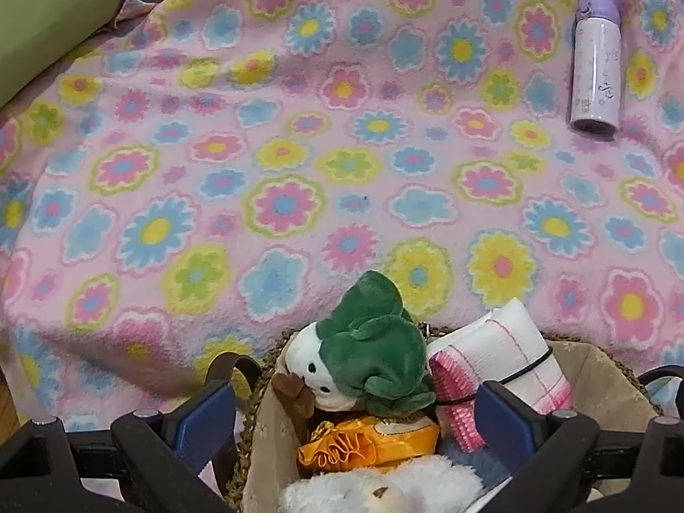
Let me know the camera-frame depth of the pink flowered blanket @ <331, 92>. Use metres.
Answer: 0.532 metres
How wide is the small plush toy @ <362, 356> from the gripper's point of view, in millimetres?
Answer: 72 millimetres
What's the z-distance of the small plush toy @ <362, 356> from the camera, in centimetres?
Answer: 24.8 centimetres
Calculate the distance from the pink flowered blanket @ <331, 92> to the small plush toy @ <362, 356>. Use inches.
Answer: 15.4 inches
